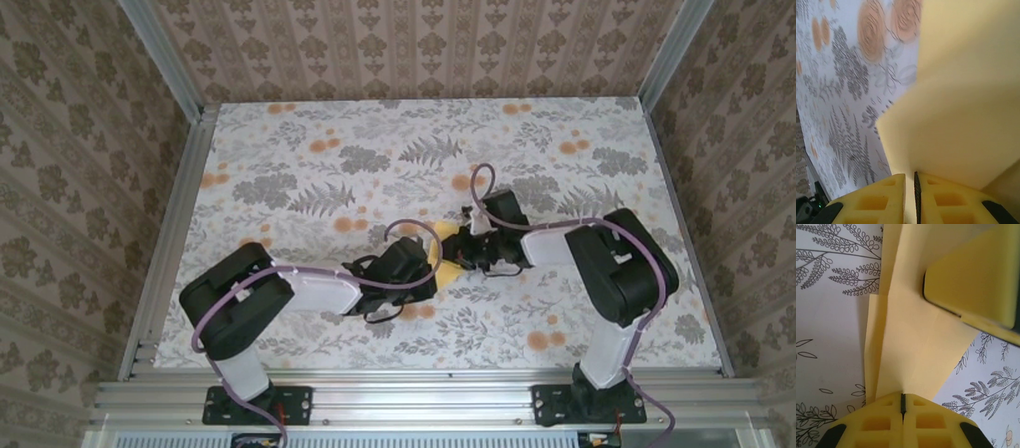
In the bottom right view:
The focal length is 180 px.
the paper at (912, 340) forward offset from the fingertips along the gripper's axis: 1.5 centimeters
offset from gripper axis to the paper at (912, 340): 0.5 centimeters right, then 2.8 centimeters up
